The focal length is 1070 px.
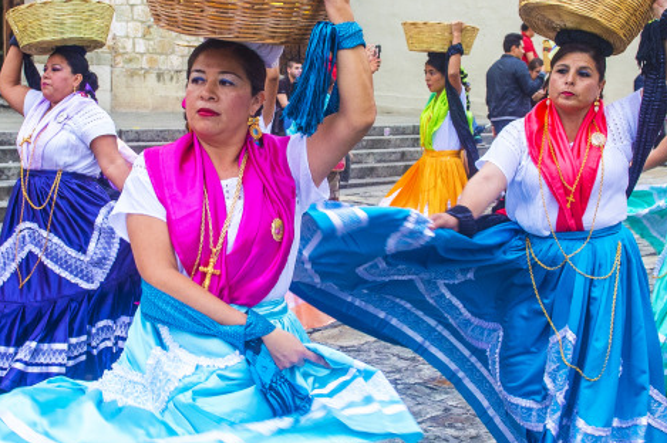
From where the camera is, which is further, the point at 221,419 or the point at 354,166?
the point at 354,166

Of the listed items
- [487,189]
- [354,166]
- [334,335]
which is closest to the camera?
[487,189]

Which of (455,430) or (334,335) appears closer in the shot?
(455,430)

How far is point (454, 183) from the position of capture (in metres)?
8.91

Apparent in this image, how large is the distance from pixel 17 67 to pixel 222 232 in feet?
9.63

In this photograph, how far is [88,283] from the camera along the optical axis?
16.7ft

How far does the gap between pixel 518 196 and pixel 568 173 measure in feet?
0.67

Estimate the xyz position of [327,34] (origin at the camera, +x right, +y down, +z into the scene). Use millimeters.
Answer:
(-15, -477, 2719)

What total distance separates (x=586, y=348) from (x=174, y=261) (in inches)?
65.7

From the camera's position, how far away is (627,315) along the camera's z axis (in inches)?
149

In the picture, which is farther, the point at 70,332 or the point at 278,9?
the point at 70,332

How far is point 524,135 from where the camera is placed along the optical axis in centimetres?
390

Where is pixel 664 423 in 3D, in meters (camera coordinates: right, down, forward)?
(1.16, 0.71, 3.84)

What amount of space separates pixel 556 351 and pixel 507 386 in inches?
10.4

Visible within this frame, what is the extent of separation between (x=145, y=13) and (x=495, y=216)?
43.8 ft

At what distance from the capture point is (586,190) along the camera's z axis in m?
3.78

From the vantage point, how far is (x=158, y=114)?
16.2m

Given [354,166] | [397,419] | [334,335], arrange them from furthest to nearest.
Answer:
[354,166] → [334,335] → [397,419]

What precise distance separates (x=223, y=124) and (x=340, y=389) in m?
0.74

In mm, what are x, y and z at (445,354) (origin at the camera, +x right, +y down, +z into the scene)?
(413, 490, 4009)

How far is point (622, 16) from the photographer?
3.53 m

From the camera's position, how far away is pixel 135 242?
277 cm

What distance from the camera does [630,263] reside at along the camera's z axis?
3.83 meters
